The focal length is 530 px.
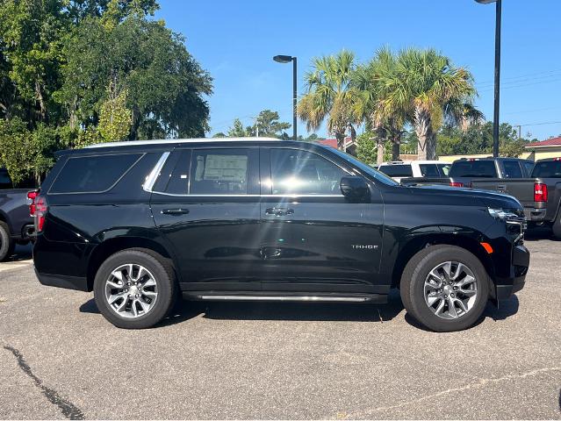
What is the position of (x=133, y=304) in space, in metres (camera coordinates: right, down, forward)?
(-1.51, 0.97, 5.48)

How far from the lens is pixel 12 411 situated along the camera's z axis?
3662mm

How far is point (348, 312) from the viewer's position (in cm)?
599

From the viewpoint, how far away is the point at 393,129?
76.1 ft

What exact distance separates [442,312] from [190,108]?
24.0m

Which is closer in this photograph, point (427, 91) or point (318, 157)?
point (318, 157)

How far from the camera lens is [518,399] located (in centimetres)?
372

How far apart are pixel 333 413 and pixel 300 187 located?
240cm

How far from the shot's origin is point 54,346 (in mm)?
5039

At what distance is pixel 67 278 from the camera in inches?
221

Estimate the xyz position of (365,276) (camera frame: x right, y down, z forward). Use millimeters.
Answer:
(833, 649, 5223)

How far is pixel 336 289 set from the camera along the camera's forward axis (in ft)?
17.3

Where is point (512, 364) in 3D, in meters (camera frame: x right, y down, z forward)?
(1.89, 1.26, 4.36)

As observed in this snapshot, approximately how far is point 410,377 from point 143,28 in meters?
24.7

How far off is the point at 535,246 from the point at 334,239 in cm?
748

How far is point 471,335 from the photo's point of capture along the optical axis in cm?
511

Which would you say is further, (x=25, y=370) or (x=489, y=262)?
(x=489, y=262)

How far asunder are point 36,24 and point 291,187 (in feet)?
77.1

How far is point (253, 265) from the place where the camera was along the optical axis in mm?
5305

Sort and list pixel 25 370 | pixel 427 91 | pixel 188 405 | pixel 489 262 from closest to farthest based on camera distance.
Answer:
pixel 188 405
pixel 25 370
pixel 489 262
pixel 427 91

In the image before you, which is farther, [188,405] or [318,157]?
[318,157]

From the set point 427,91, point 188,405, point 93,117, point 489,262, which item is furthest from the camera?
point 93,117

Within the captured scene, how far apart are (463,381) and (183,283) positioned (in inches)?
112
